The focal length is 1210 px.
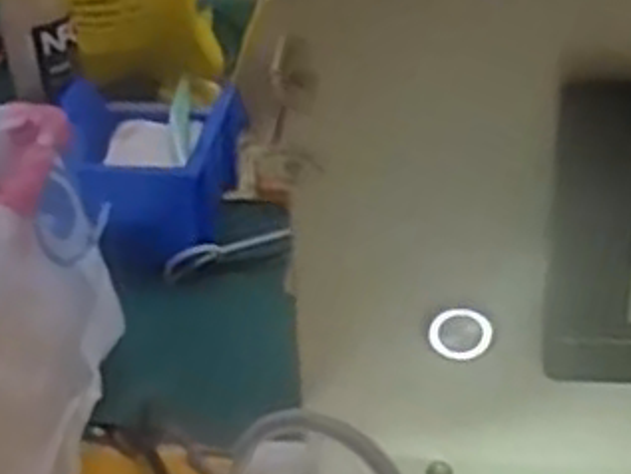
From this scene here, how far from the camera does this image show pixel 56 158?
726 millimetres

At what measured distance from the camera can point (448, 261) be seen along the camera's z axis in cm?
31.8

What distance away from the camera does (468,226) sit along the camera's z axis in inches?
12.33

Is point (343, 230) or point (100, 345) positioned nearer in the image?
point (343, 230)

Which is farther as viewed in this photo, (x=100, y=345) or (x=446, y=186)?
(x=100, y=345)

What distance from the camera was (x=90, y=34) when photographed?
1.024 metres

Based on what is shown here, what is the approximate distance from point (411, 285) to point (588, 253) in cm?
4.7

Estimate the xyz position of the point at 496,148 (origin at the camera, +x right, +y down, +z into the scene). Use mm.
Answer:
(45, -22, 302)

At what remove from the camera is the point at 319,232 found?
1.034 ft

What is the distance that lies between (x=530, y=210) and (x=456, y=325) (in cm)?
3.8

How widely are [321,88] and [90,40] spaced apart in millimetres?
766

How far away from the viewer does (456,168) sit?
305 mm

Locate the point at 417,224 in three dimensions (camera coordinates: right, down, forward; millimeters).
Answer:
(26, -3, 314)

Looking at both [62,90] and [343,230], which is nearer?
[343,230]

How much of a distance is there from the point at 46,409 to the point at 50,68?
1.419 ft

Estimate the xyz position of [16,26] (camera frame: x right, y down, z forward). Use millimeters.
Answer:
(-236, -166, 954)

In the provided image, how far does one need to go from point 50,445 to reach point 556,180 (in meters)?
0.371

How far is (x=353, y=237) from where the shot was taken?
316 mm

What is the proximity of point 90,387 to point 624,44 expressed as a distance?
0.411 metres

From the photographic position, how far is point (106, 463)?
661 millimetres

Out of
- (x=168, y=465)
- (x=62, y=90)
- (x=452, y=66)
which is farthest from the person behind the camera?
(x=62, y=90)

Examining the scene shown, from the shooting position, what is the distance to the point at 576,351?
1.053 ft

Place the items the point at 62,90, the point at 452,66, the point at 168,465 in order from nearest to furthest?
the point at 452,66 < the point at 168,465 < the point at 62,90
